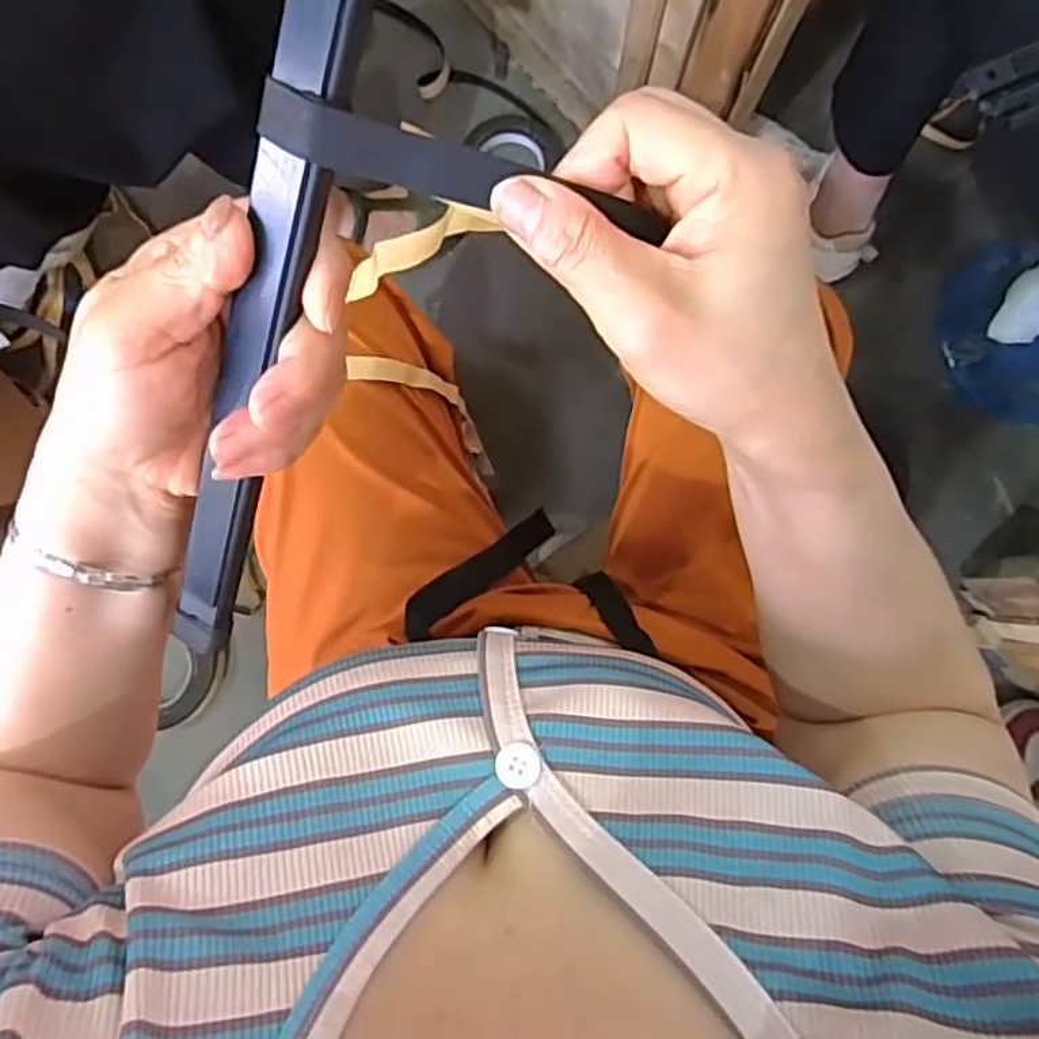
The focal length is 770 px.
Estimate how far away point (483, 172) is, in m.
0.21
